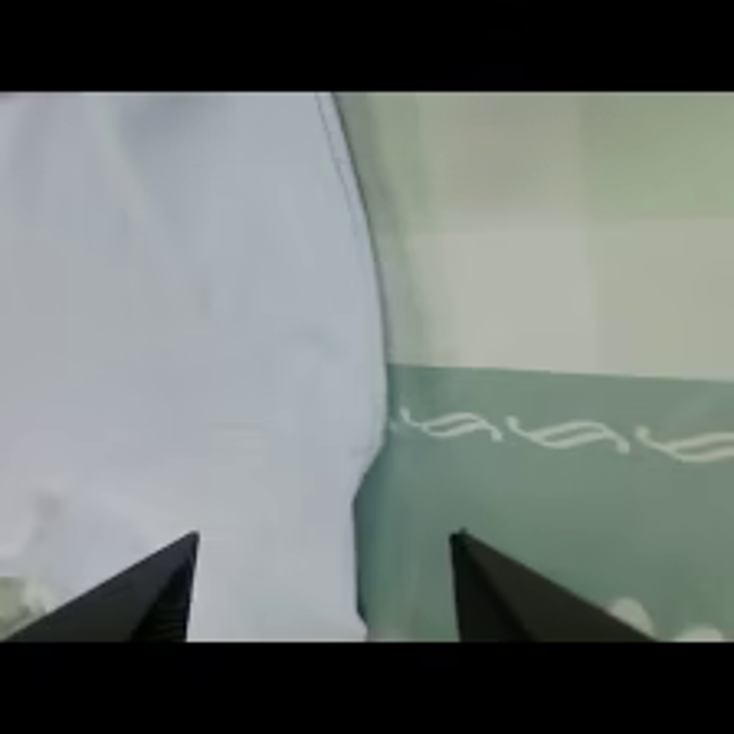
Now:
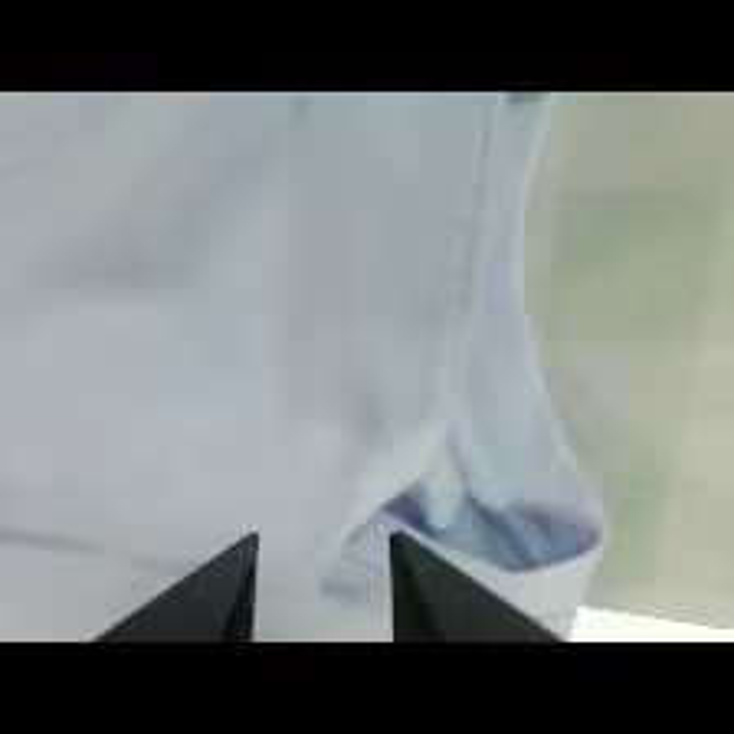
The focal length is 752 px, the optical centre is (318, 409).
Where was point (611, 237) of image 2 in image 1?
out of view
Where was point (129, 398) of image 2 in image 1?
out of view
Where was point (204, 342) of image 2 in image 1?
out of view
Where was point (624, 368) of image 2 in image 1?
out of view
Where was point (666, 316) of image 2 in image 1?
out of view
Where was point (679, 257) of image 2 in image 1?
out of view
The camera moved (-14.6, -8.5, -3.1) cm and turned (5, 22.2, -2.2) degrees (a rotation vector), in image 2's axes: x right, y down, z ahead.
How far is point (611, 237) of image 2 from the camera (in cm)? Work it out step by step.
In image 1: out of view, so can't triangulate
Depth by eye ≈ 18.7 cm
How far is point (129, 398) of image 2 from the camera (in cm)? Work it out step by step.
In image 1: out of view, so can't triangulate
Depth by eye ≈ 23.7 cm
